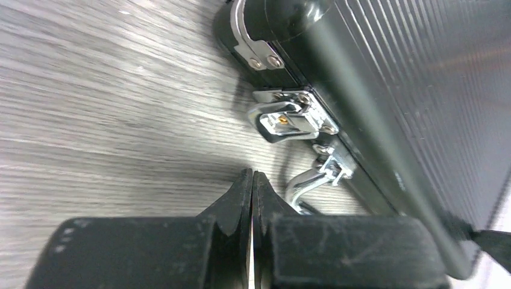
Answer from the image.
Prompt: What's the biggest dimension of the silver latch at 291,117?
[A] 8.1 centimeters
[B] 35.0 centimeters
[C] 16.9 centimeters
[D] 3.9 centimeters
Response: D

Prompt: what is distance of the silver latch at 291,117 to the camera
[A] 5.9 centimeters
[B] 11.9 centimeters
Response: B

